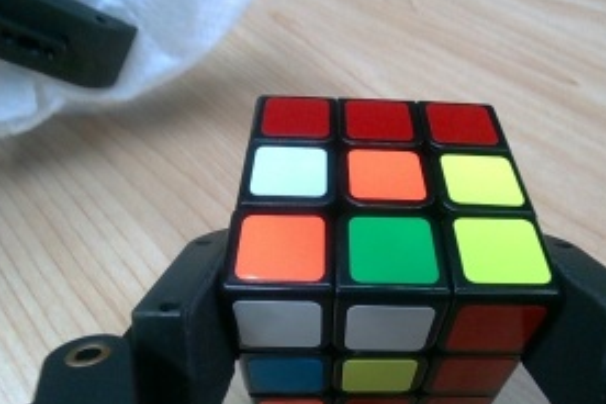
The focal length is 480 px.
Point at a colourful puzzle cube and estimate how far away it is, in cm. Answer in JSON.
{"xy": [391, 290], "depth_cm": 6.9}
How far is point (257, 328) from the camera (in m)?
0.075
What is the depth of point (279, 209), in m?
0.076
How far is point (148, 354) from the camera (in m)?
0.064
